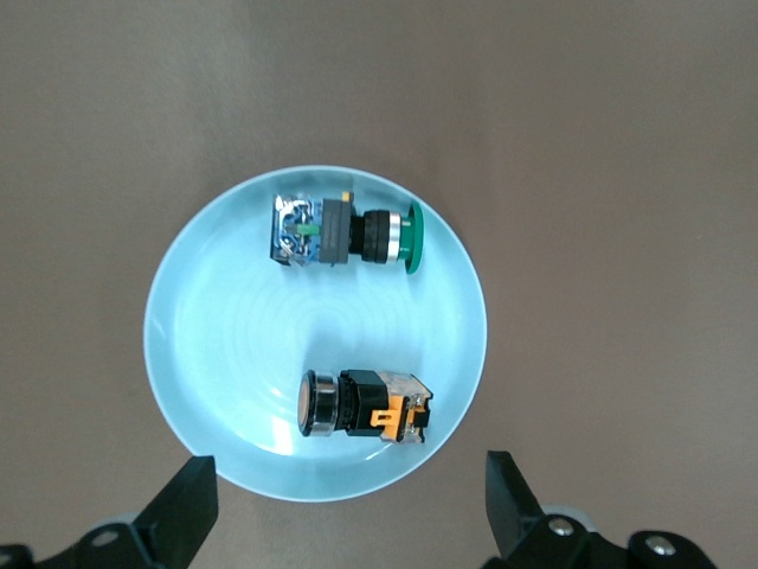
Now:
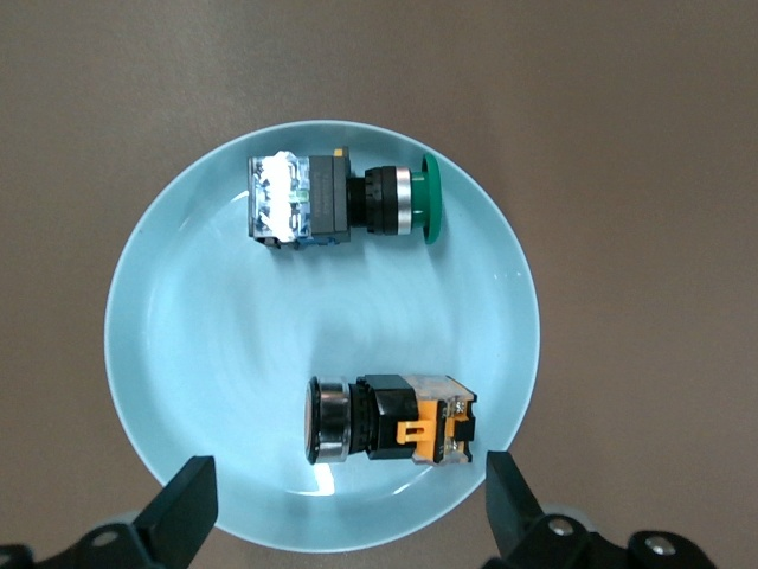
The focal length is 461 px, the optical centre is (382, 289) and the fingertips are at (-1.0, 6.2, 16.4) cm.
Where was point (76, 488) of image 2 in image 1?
[107, 440]
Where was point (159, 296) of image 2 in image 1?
[187, 295]
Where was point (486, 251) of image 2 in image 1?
[452, 281]
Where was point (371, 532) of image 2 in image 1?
[341, 489]
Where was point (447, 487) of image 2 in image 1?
[403, 459]
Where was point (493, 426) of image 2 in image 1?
[443, 416]
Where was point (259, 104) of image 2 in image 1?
[281, 142]
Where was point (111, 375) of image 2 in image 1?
[147, 354]
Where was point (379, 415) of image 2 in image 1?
[358, 404]
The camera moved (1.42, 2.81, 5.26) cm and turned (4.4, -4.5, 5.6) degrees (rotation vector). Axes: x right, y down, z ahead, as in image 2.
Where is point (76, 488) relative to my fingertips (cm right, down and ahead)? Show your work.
In image 1: (107, 440)
Lens distortion: small
Corrected for the turn = (107, 440) rotated by (-4.4, 4.5, -5.6) degrees = (164, 497)
Parallax in x = 164 − 76 = 88 px
Pixels from centre = 164 − 382 = -218 px
Depth = (focal length × move right − pixels from centre × move ahead) / parallax = (461 × 1.42 − (-218) × 5.26) / 88 = (654.62 − (-1146.68)) / 88 = 1801.3 / 88 = 20.5 cm
Right of the camera ≈ -13.8 cm
Down from the camera ≈ 9.0 cm
From the fingertips = (right, down, depth) − fingertips = (-13.8, 9.0, 20.5) − (-1.0, 6.2, 16.4) = (-12.8, 2.8, 4.1) cm
Between the fingers? no
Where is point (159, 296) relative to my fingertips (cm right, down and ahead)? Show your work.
In image 1: (187, 295)
Lens distortion: small
Corrected for the turn = (187, 295) rotated by (-4.4, 4.5, -5.6) degrees = (231, 347)
Parallax in x = 231 − 159 = 72 px
Pixels from centre = 231 − 382 = -151 px
Depth = (focal length × move right − pixels from centre × move ahead) / parallax = (461 × 1.42 − (-151) × 5.26) / 72 = (654.62 − (-794.26)) / 72 = 1448.88 / 72 = 20.1 cm
Right of the camera = (x − centre x) × depth / focal length = (159 − 382) × 20.1 / 461 = -9.7 cm
Down from the camera = (y − centre y) × depth / focal length = (296 − 289) × 20.1 / 461 = 0.3 cm
From the fingertips = (right, down, depth) − fingertips = (-9.7, 0.3, 20.1) − (-1.0, 6.2, 16.4) = (-8.7, -5.9, 3.7) cm
Between the fingers? no
